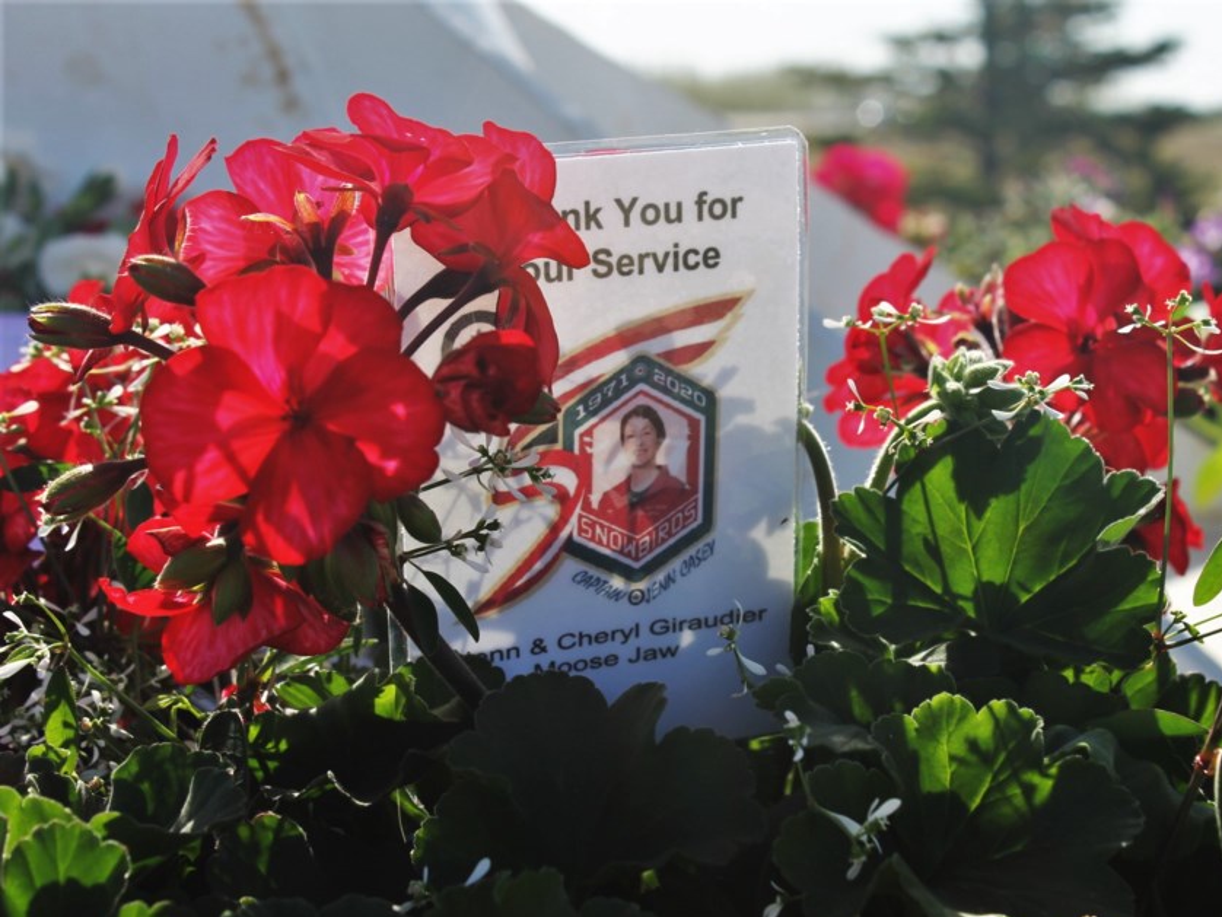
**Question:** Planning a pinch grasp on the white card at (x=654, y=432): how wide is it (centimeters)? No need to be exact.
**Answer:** ~7 cm

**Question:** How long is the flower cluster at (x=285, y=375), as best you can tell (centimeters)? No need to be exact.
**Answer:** ~11 cm

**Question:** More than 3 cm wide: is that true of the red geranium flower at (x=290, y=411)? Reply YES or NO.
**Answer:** YES

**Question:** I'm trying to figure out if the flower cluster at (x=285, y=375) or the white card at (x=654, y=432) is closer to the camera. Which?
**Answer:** the flower cluster

